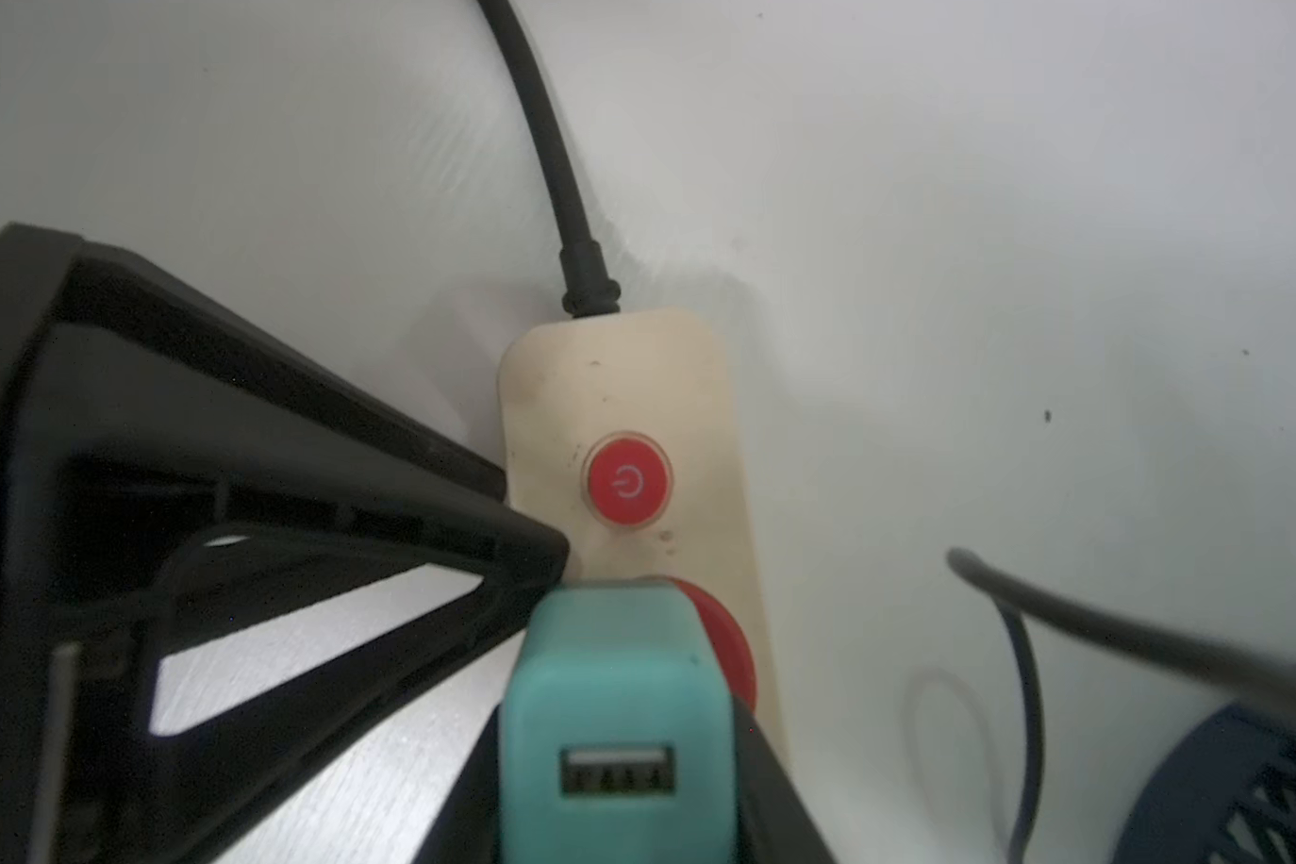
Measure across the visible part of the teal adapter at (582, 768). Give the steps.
Physical size ≈ 2.7 cm
Edge pixels: (499, 768), (736, 768)
Apparent size = 736 − 499 = 237 px
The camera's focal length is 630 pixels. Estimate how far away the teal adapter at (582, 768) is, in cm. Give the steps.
Distance from the camera = focal length × physical size / apparent size = 630 × 2.7 / 237 = 7.2 cm
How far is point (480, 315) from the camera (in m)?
0.14
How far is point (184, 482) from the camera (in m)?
0.07
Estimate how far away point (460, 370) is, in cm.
14.3
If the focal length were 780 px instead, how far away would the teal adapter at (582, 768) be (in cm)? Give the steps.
Distance from the camera = focal length × physical size / apparent size = 780 × 2.7 / 237 = 8.9 cm
